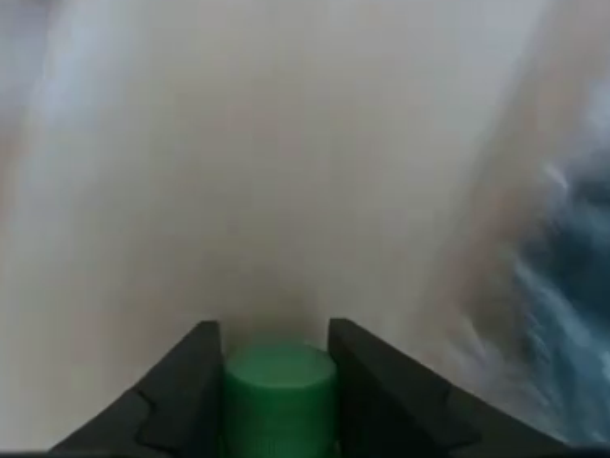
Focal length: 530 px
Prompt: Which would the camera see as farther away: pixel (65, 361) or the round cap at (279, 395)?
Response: Pixel (65, 361).

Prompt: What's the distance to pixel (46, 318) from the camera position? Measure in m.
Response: 0.104 m.

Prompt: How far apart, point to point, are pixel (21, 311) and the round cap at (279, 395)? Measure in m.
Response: 0.059 m.

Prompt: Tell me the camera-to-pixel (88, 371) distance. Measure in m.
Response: 0.109 m.

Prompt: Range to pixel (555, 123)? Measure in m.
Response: 0.125 m.

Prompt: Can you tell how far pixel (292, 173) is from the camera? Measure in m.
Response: 0.112 m.

